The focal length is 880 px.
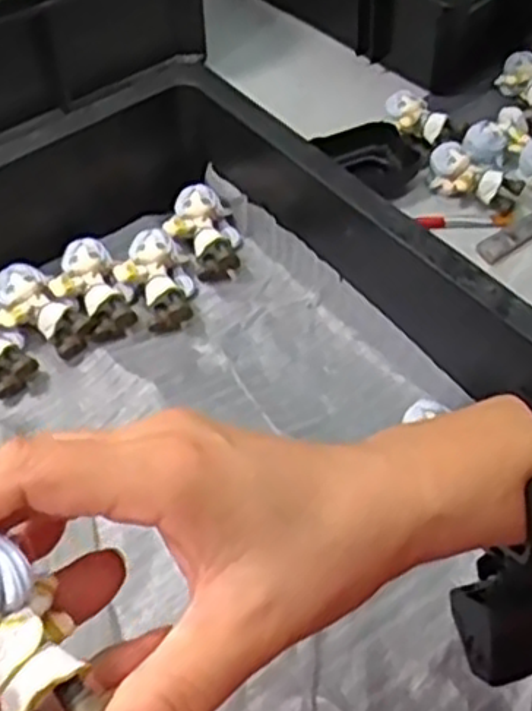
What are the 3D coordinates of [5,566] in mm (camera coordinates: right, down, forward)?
(-67, 54, 237)

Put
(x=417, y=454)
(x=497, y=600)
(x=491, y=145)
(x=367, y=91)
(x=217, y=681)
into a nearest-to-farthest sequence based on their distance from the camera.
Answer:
(x=217, y=681) < (x=417, y=454) < (x=497, y=600) < (x=491, y=145) < (x=367, y=91)

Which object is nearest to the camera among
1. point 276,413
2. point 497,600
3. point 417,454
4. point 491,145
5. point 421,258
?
point 417,454

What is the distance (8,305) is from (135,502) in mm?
280

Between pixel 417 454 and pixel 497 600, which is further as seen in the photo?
pixel 497 600

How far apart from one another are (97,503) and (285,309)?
0.284m

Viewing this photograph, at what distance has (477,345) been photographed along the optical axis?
16.46 inches

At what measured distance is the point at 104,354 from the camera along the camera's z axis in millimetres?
486

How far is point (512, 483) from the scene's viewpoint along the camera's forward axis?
27.8 cm

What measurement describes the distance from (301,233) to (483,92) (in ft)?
0.688

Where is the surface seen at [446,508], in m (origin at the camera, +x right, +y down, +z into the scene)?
(0.055, 0.046, 0.270)

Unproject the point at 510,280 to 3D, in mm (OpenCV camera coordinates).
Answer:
(147, -45, 519)

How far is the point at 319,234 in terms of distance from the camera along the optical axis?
18.85 inches

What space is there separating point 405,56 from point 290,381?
0.881 feet

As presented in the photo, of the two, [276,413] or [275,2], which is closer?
[276,413]

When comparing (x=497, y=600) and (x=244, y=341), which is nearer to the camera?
(x=497, y=600)

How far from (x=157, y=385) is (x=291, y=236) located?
11.4 cm

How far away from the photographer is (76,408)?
473 millimetres

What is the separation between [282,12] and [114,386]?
353 mm

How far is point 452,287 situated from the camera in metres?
0.413

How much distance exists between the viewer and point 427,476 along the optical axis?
0.273 meters

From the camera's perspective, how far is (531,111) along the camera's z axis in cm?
56.9

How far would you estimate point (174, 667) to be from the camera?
22.5 cm
